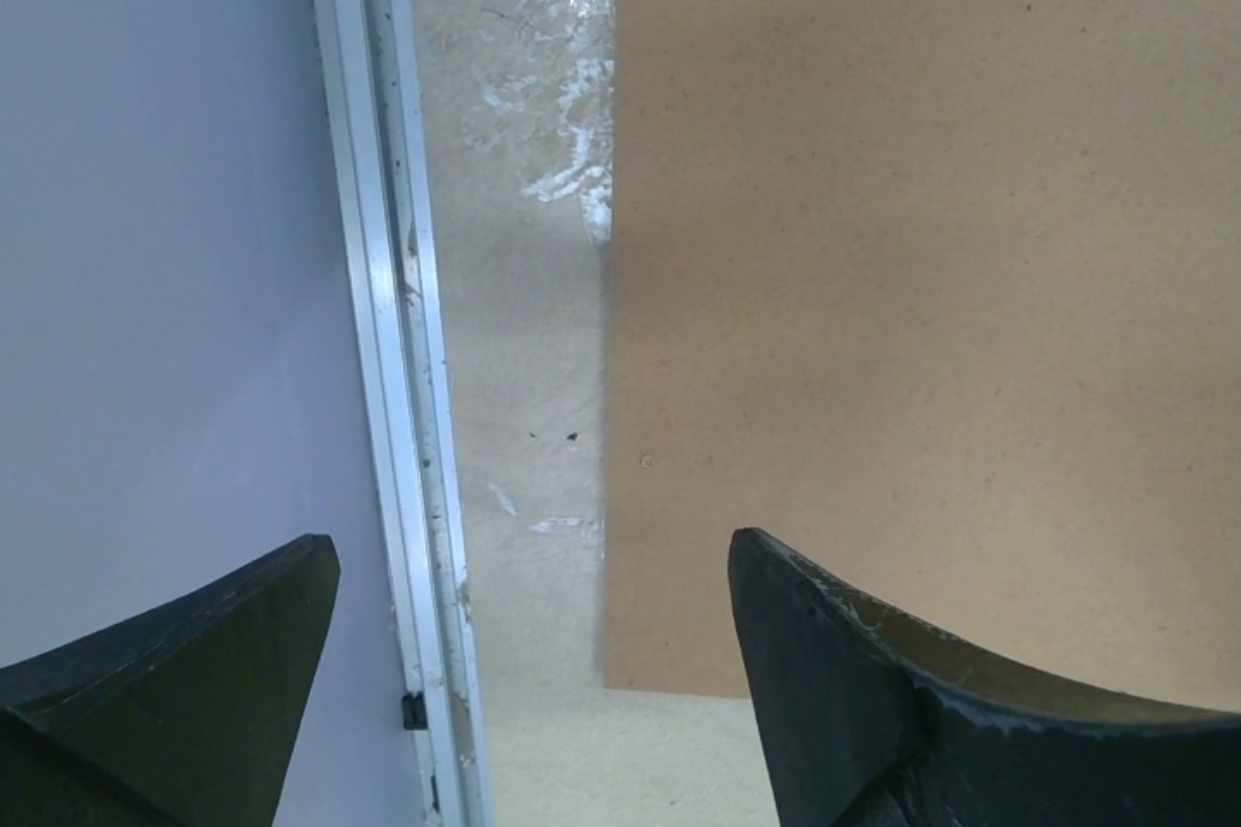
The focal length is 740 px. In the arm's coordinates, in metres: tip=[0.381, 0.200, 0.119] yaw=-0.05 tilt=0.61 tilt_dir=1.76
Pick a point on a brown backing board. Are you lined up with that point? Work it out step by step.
Brown backing board: at (948, 366)
Spot straight below the gripper: (594, 424)
Gap right in the image ≈ 0.109 m
Gap up in the image ≈ 0.023 m
Image right, in the arm's axes = (cos(yaw), sin(yaw)) = (cos(-0.05), sin(-0.05)) = (0.999, -0.050)
Image up, in the arm's axes = (-sin(yaw), cos(yaw)) = (0.050, 0.999)
Move = gap right × image right + gap up × image up = 0.109 × (0.999, -0.050) + 0.023 × (0.050, 0.999) = (0.110, 0.018) m
Target = tip + move = (0.381, 0.200) + (0.110, 0.018) = (0.491, 0.218) m
Distance to move = √(0.110² + 0.018²) = 0.111 m
Lined up (within 0.02 m)? 0.111 ≥ 0.02, so no
